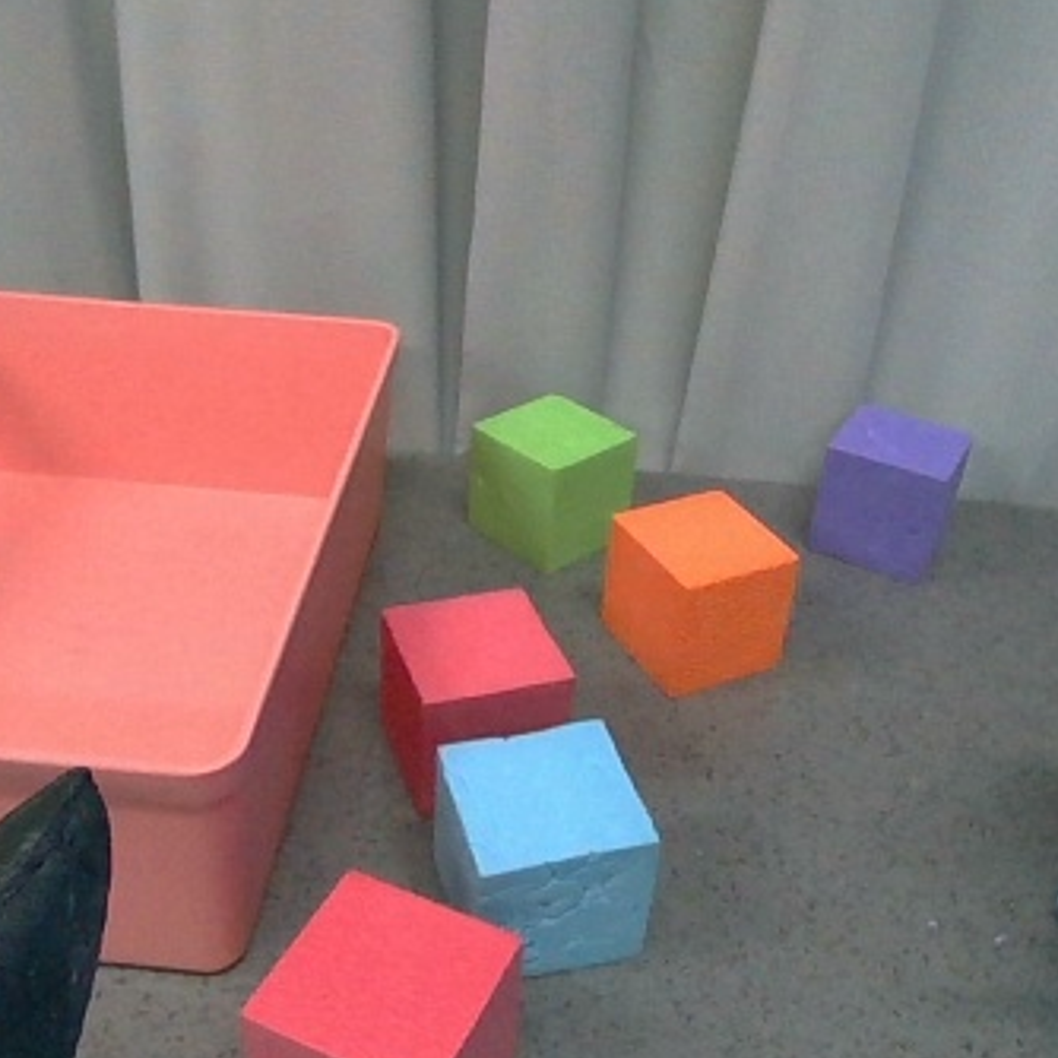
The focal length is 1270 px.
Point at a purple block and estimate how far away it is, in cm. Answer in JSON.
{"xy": [888, 467], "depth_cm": 62.1}
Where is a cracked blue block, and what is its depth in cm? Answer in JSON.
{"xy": [546, 831], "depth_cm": 40.5}
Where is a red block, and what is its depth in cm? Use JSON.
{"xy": [381, 1027], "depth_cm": 33.8}
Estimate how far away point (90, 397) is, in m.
0.649
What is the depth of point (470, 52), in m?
0.625
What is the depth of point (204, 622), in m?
0.579
